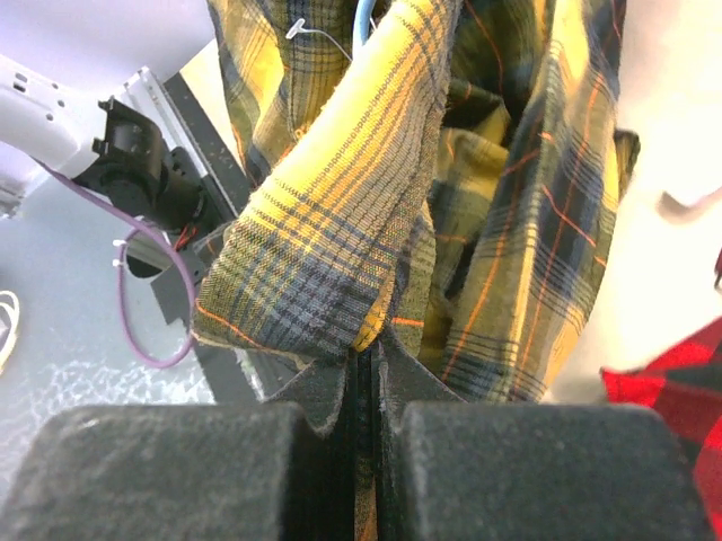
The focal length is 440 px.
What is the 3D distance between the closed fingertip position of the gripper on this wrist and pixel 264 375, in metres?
0.309

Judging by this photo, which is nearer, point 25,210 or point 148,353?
point 148,353

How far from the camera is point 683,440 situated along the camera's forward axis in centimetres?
28.0

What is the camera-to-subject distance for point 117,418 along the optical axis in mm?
33

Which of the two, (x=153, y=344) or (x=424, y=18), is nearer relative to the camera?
(x=424, y=18)

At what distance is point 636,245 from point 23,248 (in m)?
0.773

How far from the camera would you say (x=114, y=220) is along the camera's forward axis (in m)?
0.585

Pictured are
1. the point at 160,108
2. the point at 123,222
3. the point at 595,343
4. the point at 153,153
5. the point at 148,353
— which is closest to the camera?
the point at 595,343

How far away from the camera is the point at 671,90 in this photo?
37.9 cm

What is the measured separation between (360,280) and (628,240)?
1.090ft

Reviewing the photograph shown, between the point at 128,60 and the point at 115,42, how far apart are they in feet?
0.099

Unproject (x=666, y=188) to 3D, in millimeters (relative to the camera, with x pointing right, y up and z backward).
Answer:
(242, 71, -356)

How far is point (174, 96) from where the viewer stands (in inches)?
25.35

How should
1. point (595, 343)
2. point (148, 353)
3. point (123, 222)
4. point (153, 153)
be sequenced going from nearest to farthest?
point (595, 343) → point (153, 153) → point (148, 353) → point (123, 222)

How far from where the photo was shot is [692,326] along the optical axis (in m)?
0.319

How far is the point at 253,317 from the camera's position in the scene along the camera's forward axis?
0.097m

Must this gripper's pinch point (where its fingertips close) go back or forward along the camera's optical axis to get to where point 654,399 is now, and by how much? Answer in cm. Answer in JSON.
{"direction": "forward", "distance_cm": 12.2}

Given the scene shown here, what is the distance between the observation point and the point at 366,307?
0.103 m

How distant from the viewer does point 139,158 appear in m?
0.418

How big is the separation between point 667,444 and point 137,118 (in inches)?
19.53

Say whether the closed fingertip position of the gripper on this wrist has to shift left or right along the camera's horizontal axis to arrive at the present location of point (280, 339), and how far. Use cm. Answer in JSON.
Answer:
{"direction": "left", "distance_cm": 1.9}

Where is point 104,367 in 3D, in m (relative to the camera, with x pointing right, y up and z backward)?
(-0.305, -0.106, -0.506)

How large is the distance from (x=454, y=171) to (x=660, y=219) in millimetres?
187

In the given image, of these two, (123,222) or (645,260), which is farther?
(123,222)

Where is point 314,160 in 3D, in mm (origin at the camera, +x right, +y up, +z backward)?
(-11, 24, -92)

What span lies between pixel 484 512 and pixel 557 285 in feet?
0.737

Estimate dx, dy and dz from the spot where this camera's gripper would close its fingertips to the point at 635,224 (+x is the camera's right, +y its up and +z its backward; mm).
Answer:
(218, 58, -207)
